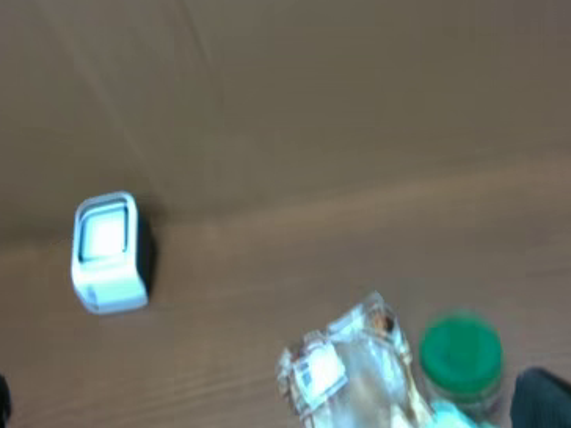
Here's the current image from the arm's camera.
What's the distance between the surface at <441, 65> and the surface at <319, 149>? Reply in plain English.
The distance separating the surface at <441, 65> and the surface at <319, 149> is roughly 18 centimeters.
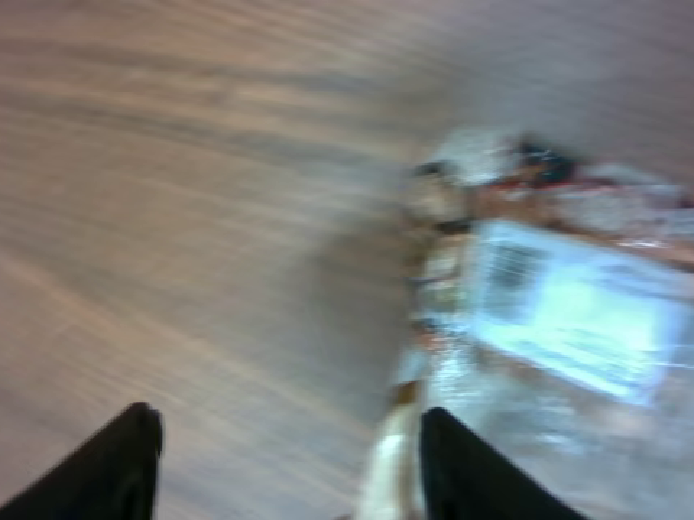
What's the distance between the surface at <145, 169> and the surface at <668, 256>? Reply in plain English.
The distance separating the surface at <145, 169> and the surface at <668, 256> is roughly 19 centimeters.
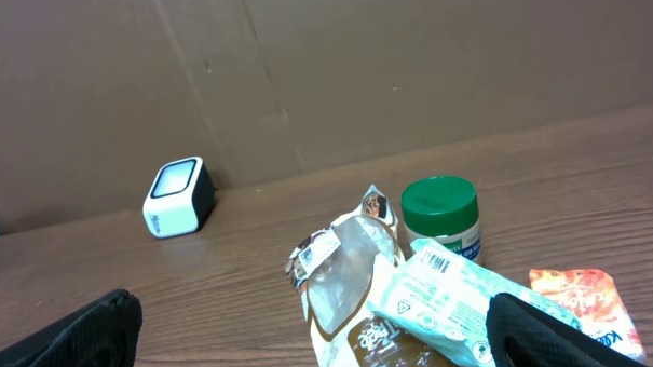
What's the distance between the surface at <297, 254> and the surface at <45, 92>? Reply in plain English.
The distance separating the surface at <297, 254> and the surface at <45, 92> is roughly 63 centimeters.
